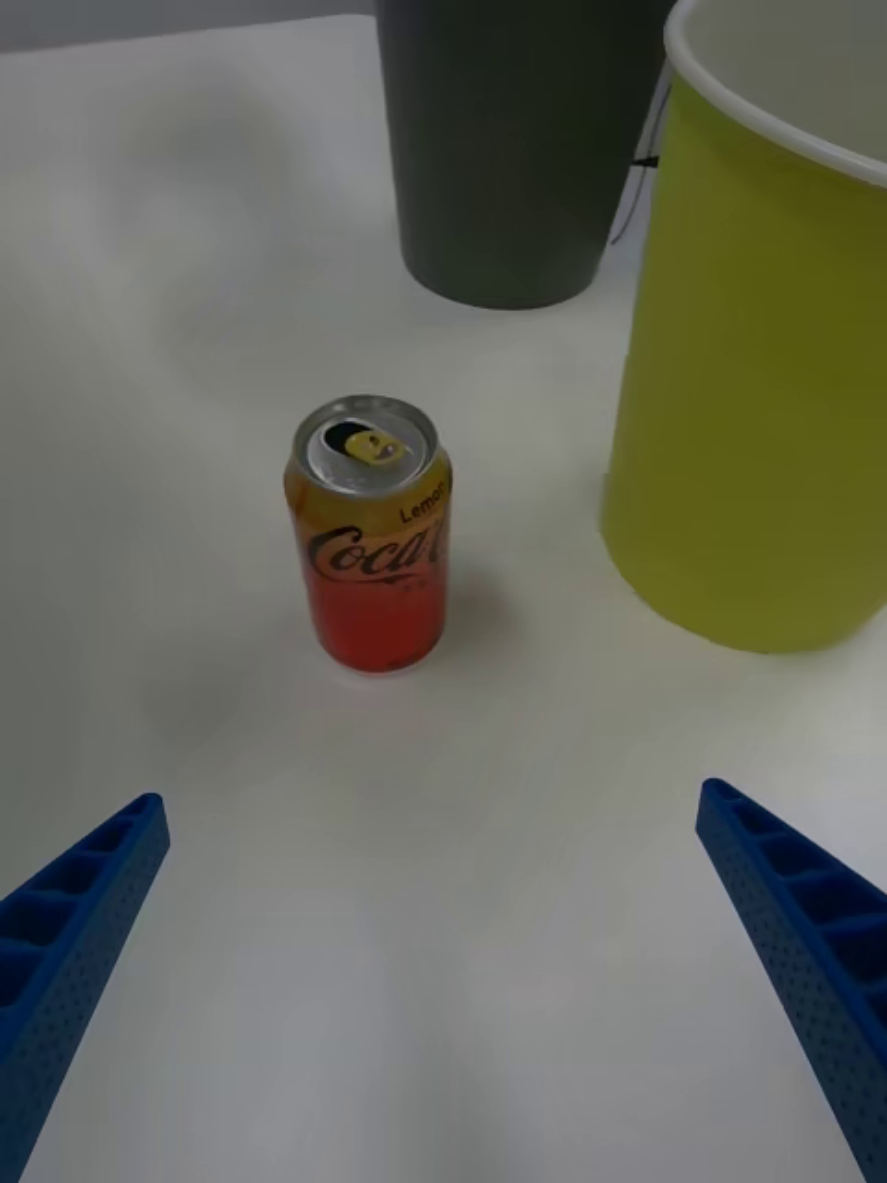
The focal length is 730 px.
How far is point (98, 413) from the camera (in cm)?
45.1
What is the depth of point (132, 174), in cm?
63.5
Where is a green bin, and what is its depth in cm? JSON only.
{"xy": [758, 368], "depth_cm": 25.1}
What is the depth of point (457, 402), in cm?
47.8
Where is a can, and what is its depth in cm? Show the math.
Pixel: (372, 538)
Endpoints: (294, 534), (448, 534)
Apparent span = 448 - 294 = 154 px
Real span: about 6.0 cm
Distance from the camera = focal length * real span / apparent span = 730 * 6.0 / 154 = 28.4 cm
